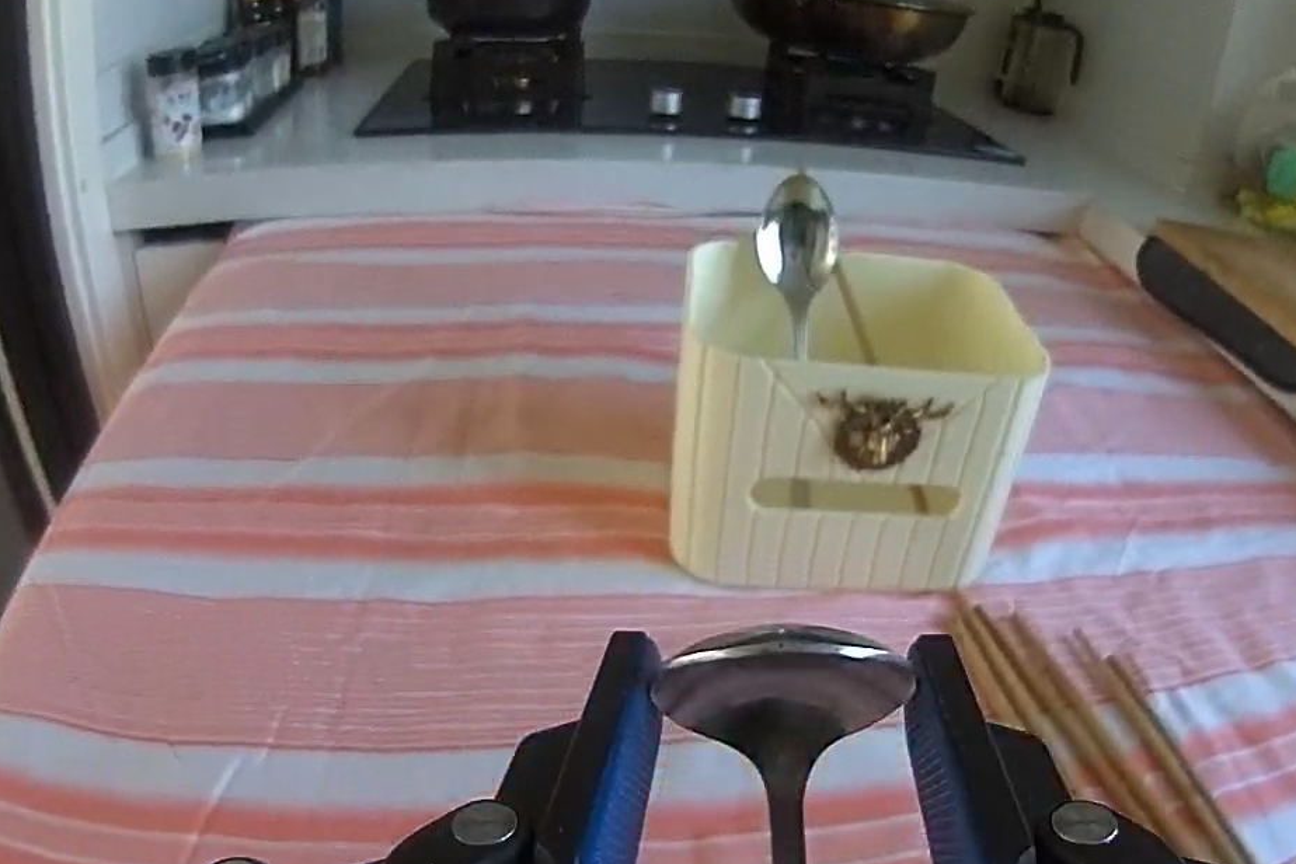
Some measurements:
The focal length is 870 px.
1. How wide should I open the fingers to get around the cream utensil holder? (Unit: inches)
6 in
2. dist the pink-and-white striped cloth @ 351,546 to the black hob @ 811,103? (Unit: inches)
32 in
3. Estimate depth: the cream utensil holder. (Unit: inches)
15 in
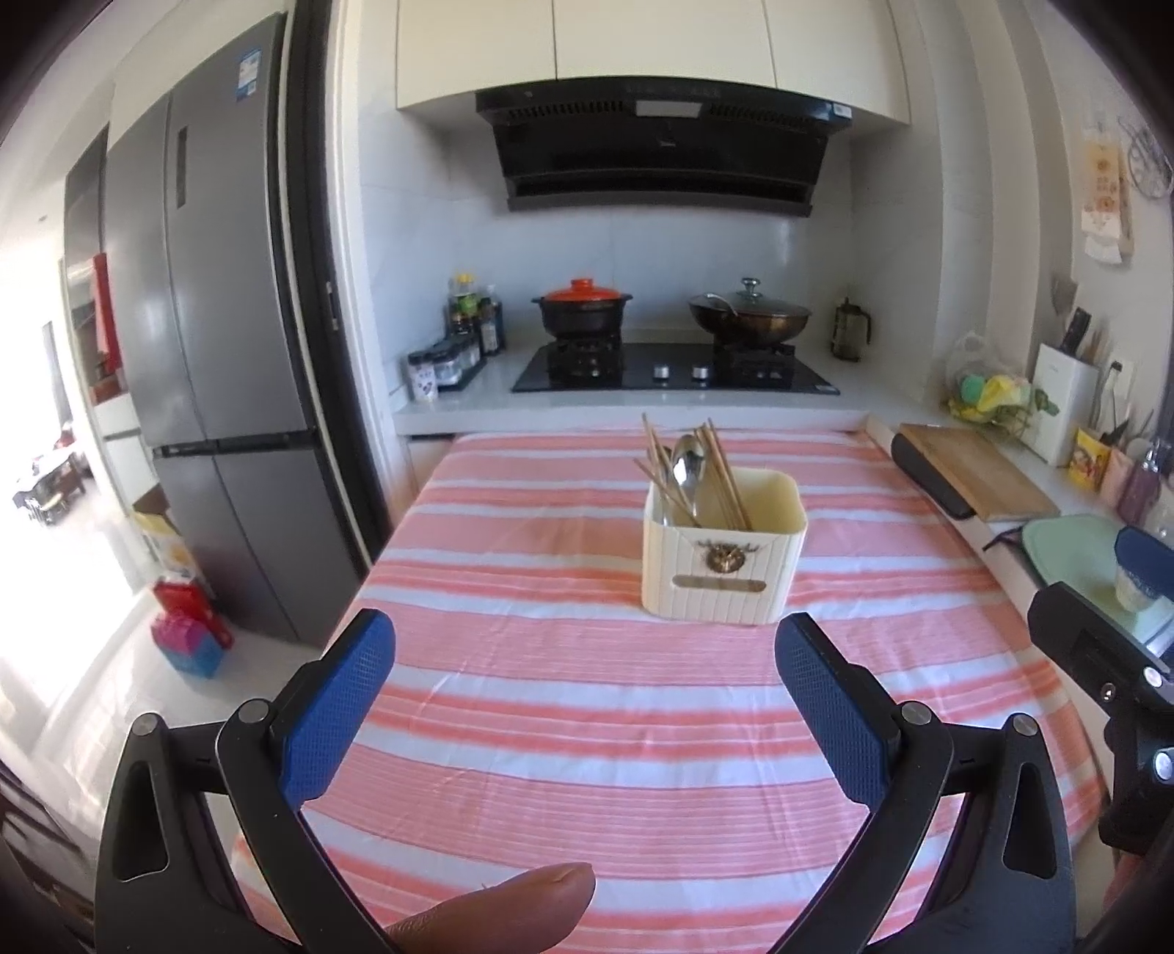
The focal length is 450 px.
4. How wide should I open the fingers to get around the red-lidded pot? (Unit: inches)
8 in
5. dist the cream utensil holder @ 698,574 to the red-lidded pot @ 585,310? (Unit: inches)
31 in
6. Estimate depth: the red-lidded pot. (Unit: inches)
40 in
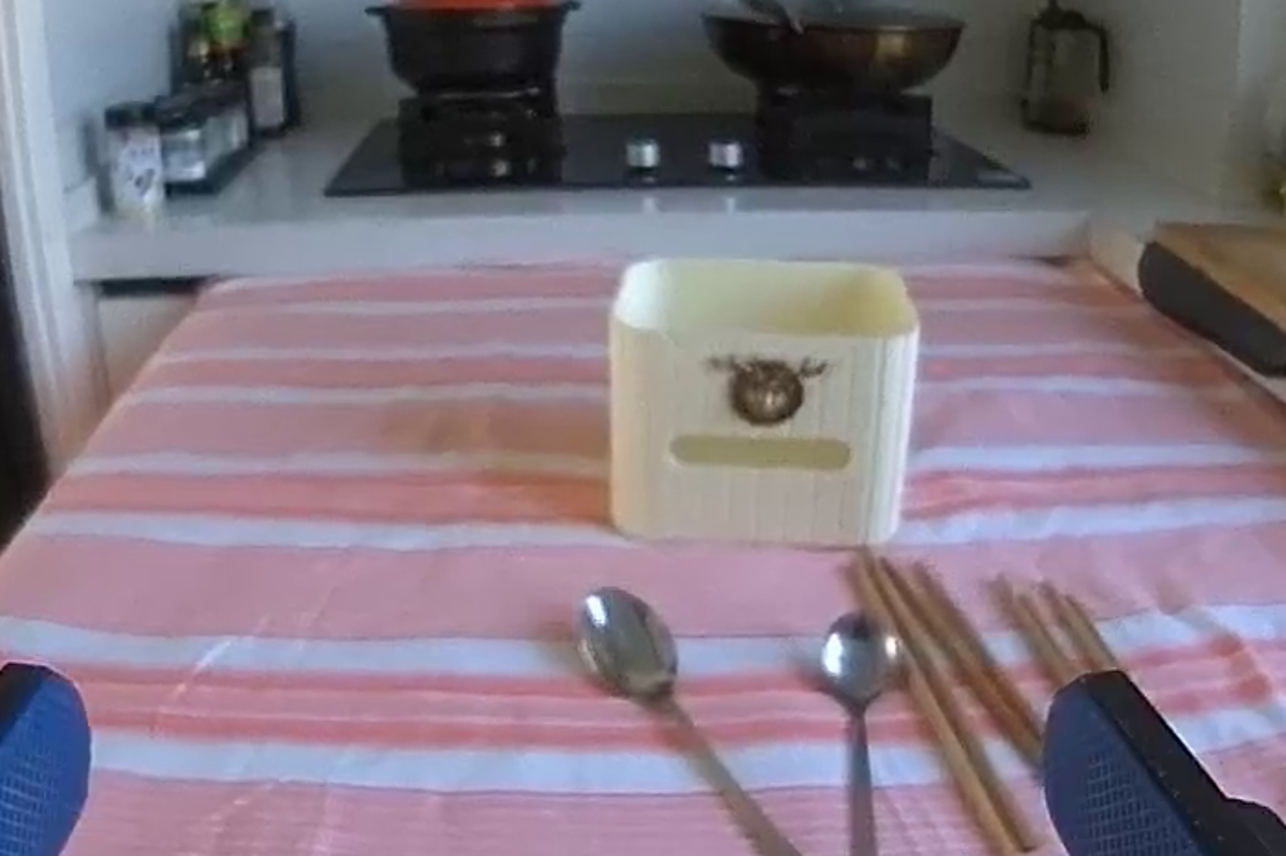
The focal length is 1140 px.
7. dist the black hob @ 444,147 to the smaller spoon @ 863,651? (Unit: inches)
36 in
8. Estimate depth: the cream utensil holder @ 760,378. (Unit: inches)
23 in
